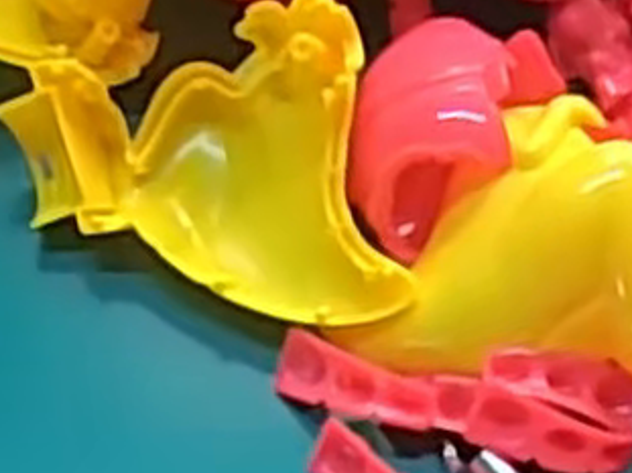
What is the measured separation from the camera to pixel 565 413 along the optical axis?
0.26 m

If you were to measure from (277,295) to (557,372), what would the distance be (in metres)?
0.05

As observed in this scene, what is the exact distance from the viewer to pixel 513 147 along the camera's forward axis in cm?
26.8

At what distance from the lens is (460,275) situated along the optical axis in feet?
0.86

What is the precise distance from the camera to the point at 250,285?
275 millimetres

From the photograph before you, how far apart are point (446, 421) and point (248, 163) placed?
0.207ft

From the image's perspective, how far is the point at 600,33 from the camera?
0.30m

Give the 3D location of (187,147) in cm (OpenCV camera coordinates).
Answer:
(-2.4, -1.7, 29.5)

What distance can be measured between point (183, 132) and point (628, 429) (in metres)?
0.10

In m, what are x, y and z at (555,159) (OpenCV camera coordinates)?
(0.041, -0.013, 0.264)

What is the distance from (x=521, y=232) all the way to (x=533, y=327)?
0.02m

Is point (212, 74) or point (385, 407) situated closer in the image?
point (385, 407)

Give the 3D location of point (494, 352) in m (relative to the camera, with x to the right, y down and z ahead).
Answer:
(0.030, 0.020, 0.262)

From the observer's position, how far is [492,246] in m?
0.26

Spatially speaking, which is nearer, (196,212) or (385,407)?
(385,407)

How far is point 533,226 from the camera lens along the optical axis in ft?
0.85

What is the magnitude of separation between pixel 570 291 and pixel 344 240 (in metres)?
0.04

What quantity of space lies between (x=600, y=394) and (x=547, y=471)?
0.02m

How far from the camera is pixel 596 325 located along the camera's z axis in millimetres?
260

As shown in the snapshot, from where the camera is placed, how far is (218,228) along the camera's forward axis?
0.29 meters

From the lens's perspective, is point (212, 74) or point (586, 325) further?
point (212, 74)
